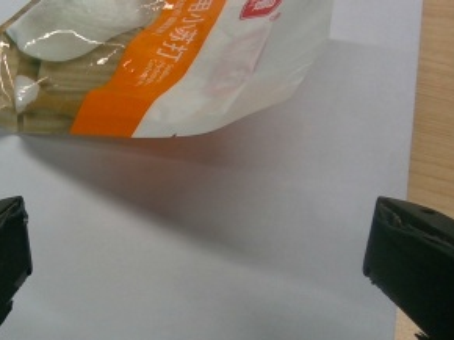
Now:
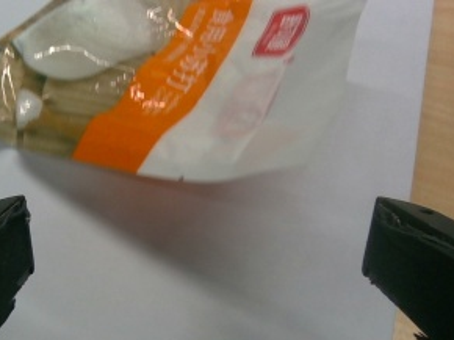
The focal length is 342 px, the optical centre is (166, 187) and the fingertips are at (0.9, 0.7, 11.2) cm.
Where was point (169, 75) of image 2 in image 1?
[160, 46]
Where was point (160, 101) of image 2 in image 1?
[152, 70]
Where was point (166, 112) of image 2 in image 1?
[159, 80]
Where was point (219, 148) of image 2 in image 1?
[210, 104]
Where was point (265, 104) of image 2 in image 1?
[253, 60]
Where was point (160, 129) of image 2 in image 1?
[153, 95]
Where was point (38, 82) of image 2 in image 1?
[33, 67]
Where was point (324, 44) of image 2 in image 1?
out of view
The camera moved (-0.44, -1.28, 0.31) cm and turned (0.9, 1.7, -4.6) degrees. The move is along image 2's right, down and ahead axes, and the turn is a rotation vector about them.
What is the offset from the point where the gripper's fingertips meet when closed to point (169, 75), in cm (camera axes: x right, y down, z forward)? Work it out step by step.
In image 1: (160, 46)
Lens distortion: small
Without the rotation = (160, 46) rotated by (-0.9, -1.7, 4.6) degrees = (161, 52)
Shift in y = 52 − 75 = -23 px
Pixels from centre = 52 − 187 = -135 px
Depth = (focal length × move down − pixels from centre × move ahead) / shift = (342 × (-1.28) − (-135) × 0.31) / (-23) = (-437.76 − (-41.85)) / (-23) = -395.91 / (-23) = 17.2 cm
Right of the camera = (x − centre x) × depth / focal length = (169 − 166) × 17.2 / 342 = 0.2 cm
Down from the camera = (y − centre y) × depth / focal length = (75 − 187) × 17.2 / 342 = -5.6 cm
Offset = (right, down, depth) − fingertips = (0.2, -5.6, 17.2) − (0.9, 0.7, 11.2) = (-0.7, -6.3, 6.0) cm
Between the fingers? no
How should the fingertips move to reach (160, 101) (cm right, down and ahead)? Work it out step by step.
In image 1: (152, 70)
Lens distortion: small
Without the rotation = (152, 70) rotated by (-0.9, -1.7, 4.6) degrees = (151, 75)
Shift in y = 75 − 101 = -26 px
Pixels from centre = 75 − 187 = -112 px
Depth = (focal length × move down − pixels from centre × move ahead) / shift = (342 × (-1.28) − (-112) × 0.31) / (-26) = (-437.76 − (-34.72)) / (-26) = -403.04 / (-26) = 15.5 cm
Right of the camera = (x − centre x) × depth / focal length = (160 − 166) × 15.5 / 342 = -0.3 cm
Down from the camera = (y − centre y) × depth / focal length = (101 − 187) × 15.5 / 342 = -3.9 cm
Offset = (right, down, depth) − fingertips = (-0.3, -3.9, 15.5) − (0.9, 0.7, 11.2) = (-1.2, -4.6, 4.3) cm
Between the fingers? no
